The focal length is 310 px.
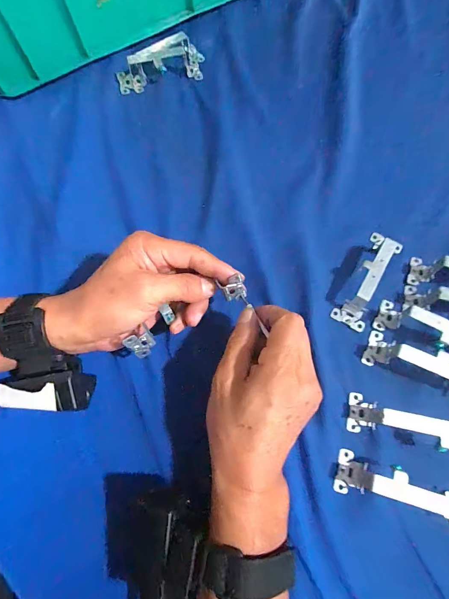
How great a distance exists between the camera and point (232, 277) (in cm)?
25.0

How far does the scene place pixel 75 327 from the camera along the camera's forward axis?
0.236 meters

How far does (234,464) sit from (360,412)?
129mm

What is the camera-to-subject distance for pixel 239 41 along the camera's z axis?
48.4cm

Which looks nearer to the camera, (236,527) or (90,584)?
(236,527)

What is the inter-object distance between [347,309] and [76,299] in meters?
0.239

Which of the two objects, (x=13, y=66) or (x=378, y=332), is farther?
(x=13, y=66)

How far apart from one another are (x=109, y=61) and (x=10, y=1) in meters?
0.111

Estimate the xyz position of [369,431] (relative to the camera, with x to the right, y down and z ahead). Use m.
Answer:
(0.126, 0.115, 0.258)

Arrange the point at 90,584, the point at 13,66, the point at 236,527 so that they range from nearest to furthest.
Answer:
the point at 236,527, the point at 90,584, the point at 13,66

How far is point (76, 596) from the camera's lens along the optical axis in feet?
0.782

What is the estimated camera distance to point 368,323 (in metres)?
0.291

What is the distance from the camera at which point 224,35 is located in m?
0.475

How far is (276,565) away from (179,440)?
11.6 centimetres

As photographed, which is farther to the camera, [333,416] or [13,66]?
[13,66]

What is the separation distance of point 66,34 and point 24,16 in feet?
0.141

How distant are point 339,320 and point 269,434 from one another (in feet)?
0.471

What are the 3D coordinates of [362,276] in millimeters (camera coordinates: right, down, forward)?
(131, -21, 287)

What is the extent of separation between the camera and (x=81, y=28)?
15.48 inches

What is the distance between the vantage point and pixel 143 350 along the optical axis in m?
0.256

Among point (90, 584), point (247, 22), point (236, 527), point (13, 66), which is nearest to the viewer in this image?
point (236, 527)

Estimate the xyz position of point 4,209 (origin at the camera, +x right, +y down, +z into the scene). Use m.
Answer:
(-0.393, -0.158, 0.575)

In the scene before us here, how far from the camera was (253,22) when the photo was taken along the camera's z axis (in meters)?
0.480
